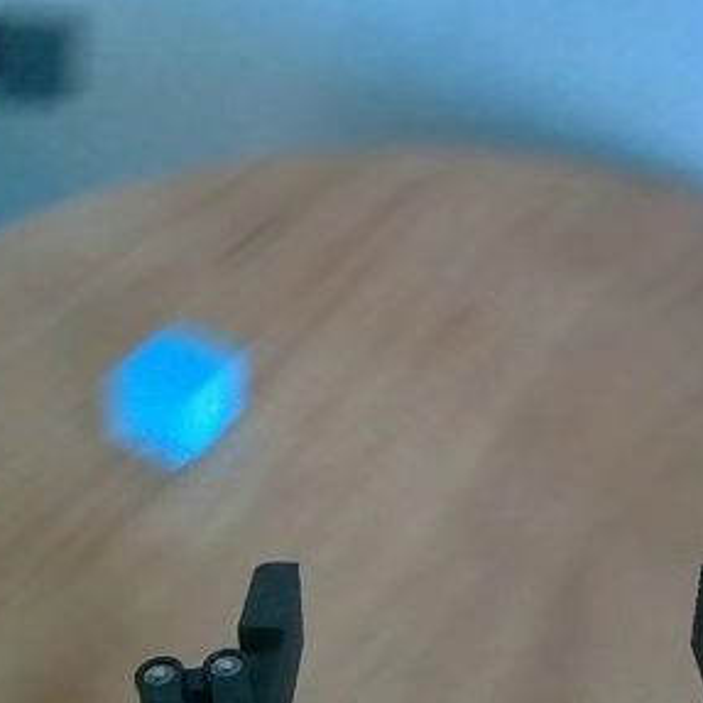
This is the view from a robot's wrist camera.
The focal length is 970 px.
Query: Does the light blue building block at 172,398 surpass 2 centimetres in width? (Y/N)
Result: Y
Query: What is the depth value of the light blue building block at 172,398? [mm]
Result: about 322 millimetres
